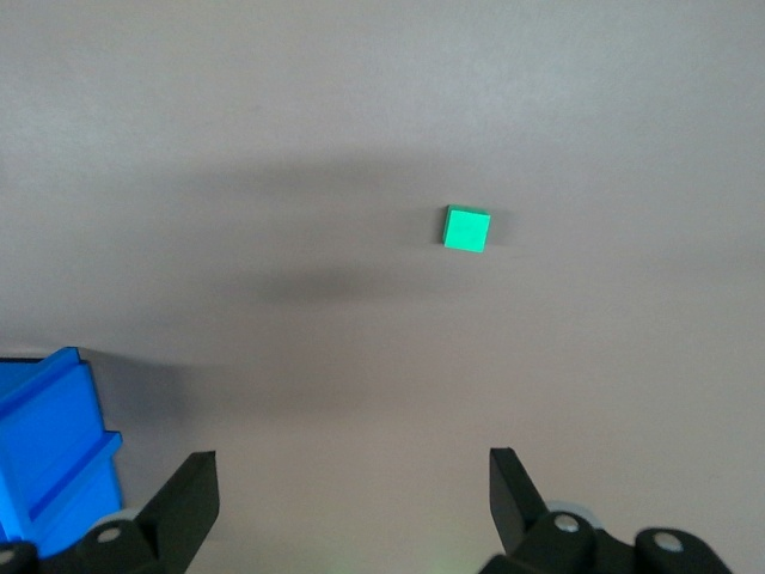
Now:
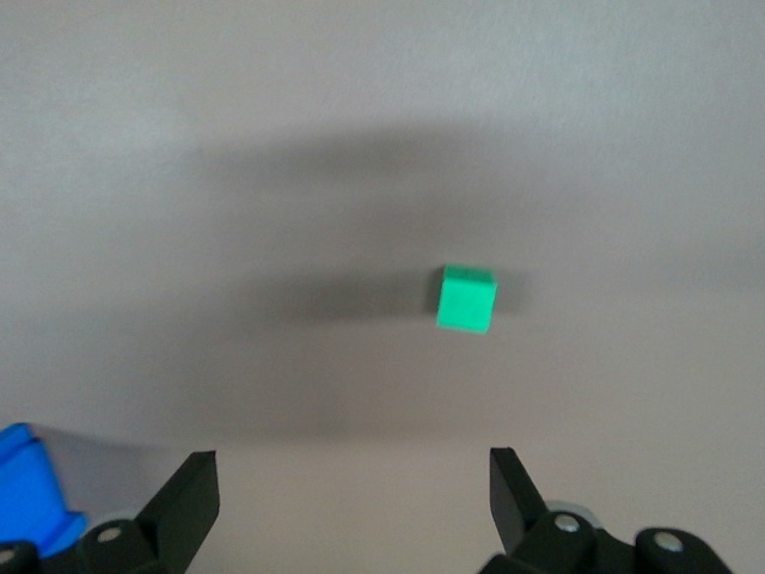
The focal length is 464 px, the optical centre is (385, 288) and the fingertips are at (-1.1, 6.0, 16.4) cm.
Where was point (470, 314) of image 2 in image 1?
[469, 238]
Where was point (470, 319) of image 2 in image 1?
[469, 242]
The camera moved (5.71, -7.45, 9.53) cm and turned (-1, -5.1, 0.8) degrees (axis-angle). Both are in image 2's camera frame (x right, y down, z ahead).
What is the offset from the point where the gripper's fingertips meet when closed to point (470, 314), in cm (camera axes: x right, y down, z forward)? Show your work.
Same point in image 1: (469, 238)
Lens distortion: small
Without the rotation = (469, 238) rotated by (1, 5.1, -0.8) degrees = (512, 227)
Shift in y = 227 - 314 = -87 px
Pixels from centre = 227 - 288 = -61 px
Depth = (focal length * move down - pixels from centre * move ahead) / shift = (464 * (-7.45) - (-61) * 9.53) / (-87) = (-3456.8 - (-581.33)) / (-87) = -2875.47 / (-87) = 33.1 cm
Right of the camera = (x - centre x) * depth / focal length = (470 - 385) * 33.1 / 464 = 6.1 cm
Down from the camera = (y - centre y) * depth / focal length = (314 - 288) * 33.1 / 464 = 1.9 cm
From the fingertips = (right, down, depth) - fingertips = (6.1, 1.9, 33.1) - (-1.1, 6.0, 16.4) = (7.2, -4.1, 16.7) cm
Between the fingers? no
